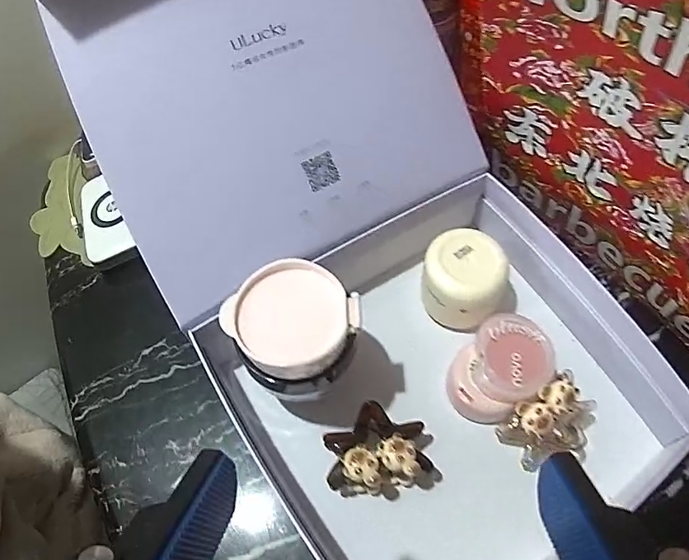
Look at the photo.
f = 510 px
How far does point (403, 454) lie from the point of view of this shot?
~25.0 centimeters.
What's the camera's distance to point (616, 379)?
~29.8 centimeters.
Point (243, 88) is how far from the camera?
~26.8 centimeters.
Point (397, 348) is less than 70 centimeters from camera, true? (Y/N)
Y.
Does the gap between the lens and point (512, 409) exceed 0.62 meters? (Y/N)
N.
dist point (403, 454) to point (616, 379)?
~16.1 centimeters.
